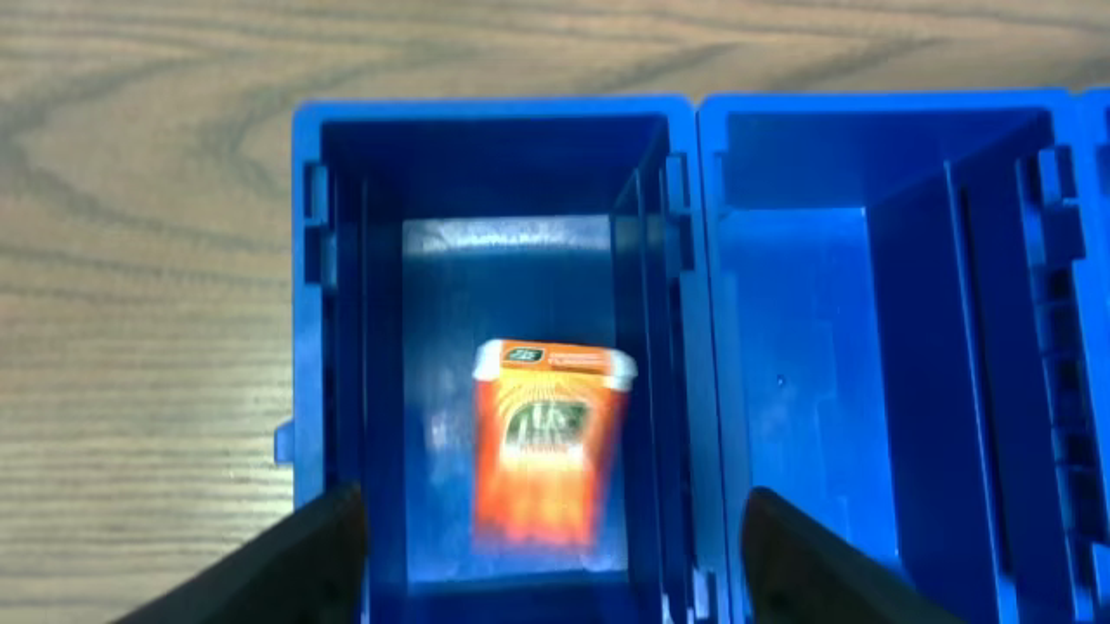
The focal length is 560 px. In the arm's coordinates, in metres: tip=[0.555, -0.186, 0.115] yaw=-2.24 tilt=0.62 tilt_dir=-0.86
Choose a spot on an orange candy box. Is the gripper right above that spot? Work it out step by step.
Orange candy box: at (547, 455)
Where the gripper would land: (528, 470)
Gap right in the image ~ 0.005 m
Gap up in the image ~ 0.004 m
Image right, in the arm's axes = (cos(yaw), sin(yaw)) = (cos(-2.24), sin(-2.24)) = (-0.620, -0.784)
Image up, in the arm's axes = (-sin(yaw), cos(yaw)) = (0.784, -0.620)
Move = gap right * image right + gap up * image up = 0.005 * (-0.620, -0.784) + 0.004 * (0.784, -0.620) = (0.000, -0.006) m
Goal = tip + move = (0.555, -0.186) + (0.000, -0.006) = (0.555, -0.192) m
Length of the move = sqrt(0.000**2 + (-0.006)**2) = 0.006 m
Lined up (within 0.02 m)? 0.006 < 0.02, so yes
